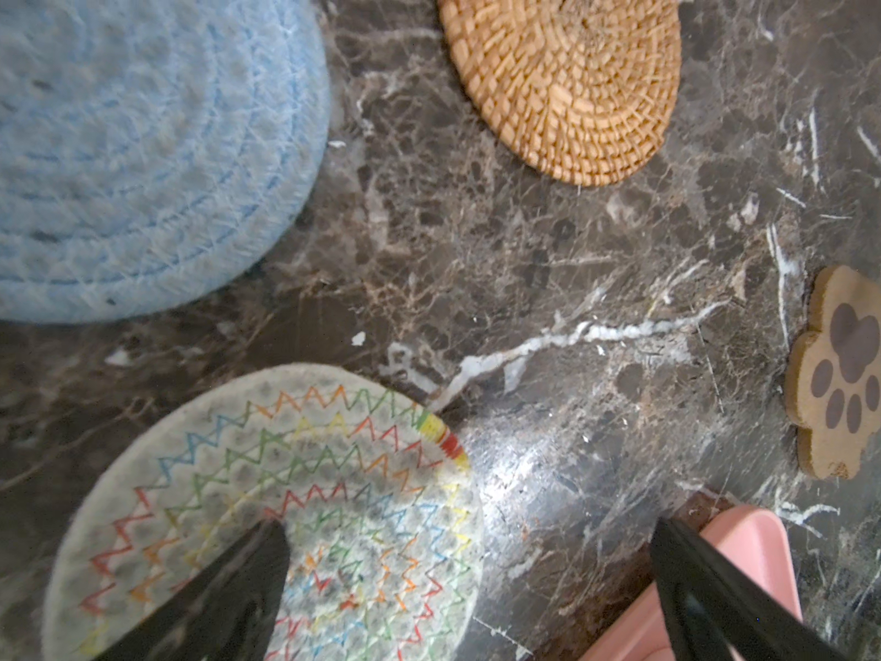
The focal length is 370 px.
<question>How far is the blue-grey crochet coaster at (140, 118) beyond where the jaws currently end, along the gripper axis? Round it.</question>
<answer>3 centimeters</answer>
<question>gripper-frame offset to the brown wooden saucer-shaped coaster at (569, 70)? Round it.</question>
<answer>3 centimeters to the right; 11 centimeters up; 9 centimeters forward</answer>
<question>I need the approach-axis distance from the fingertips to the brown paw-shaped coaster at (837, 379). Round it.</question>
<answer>13 centimeters</answer>
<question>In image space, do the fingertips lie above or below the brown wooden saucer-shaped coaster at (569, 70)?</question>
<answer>below</answer>
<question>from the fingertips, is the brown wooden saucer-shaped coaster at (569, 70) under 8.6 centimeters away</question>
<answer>no</answer>
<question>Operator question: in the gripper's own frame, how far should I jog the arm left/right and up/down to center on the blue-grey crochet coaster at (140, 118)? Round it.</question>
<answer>7 centimeters to the left; 9 centimeters up</answer>
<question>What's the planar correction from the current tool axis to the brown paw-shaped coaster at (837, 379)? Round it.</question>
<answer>22 centimeters to the right; 4 centimeters down</answer>
